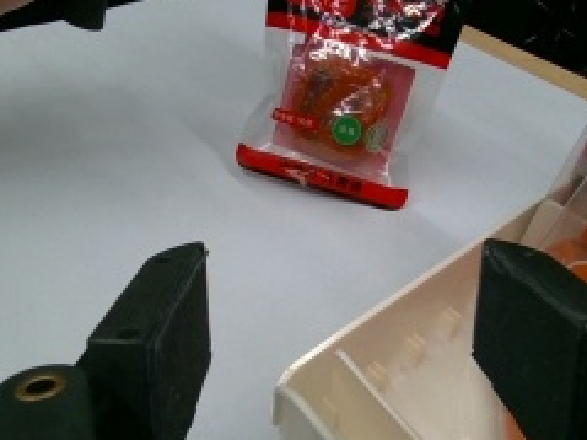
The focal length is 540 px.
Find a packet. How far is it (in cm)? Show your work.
Pixel: (367, 6)
Endpoints: (266, 33), (438, 83)
Apparent span = sqrt((438 - 266)^2 + (83 - 33)^2) = 179 px
Actual span ≈ 11.0 cm
Depth = focal length * actual span / apparent span = 540 * 11.0 / 179 = 33.2 cm
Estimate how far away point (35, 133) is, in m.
0.384
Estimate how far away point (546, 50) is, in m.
1.738
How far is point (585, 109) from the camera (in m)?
0.429
